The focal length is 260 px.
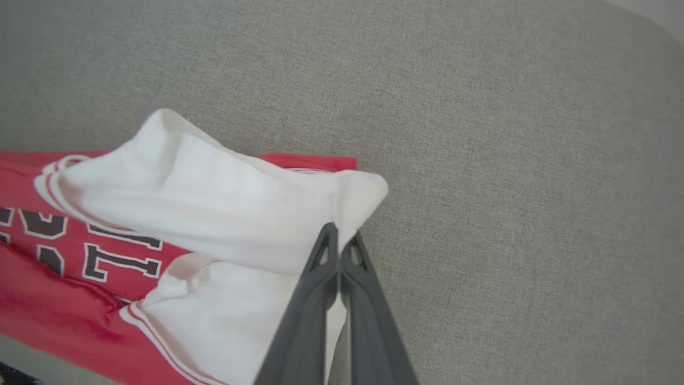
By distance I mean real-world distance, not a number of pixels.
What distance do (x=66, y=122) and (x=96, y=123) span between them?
25 millimetres

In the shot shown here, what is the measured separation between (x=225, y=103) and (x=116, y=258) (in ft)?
0.442

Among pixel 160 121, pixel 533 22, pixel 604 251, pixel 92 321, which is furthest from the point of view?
pixel 533 22

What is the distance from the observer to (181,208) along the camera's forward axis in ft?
0.353

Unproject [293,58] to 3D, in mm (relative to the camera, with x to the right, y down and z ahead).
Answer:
(-38, -106, 207)

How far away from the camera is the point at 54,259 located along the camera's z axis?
181 mm

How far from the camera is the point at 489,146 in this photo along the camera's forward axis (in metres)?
0.203

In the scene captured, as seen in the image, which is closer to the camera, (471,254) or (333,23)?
(471,254)

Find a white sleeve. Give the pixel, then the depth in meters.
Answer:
(214, 214), 0.108 meters

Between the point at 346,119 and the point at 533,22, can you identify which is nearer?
the point at 346,119

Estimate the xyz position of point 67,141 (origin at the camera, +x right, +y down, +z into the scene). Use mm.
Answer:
(-207, -38, 190)

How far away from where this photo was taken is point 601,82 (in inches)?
8.86

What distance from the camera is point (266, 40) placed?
20.9 centimetres

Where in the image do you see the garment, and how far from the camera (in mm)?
[53,299], 172 mm

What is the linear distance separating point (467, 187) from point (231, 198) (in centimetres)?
16.5

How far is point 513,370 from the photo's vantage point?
182 millimetres

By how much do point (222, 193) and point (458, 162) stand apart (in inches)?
6.56

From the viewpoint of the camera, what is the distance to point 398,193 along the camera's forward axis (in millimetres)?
192

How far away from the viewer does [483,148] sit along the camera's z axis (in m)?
0.202
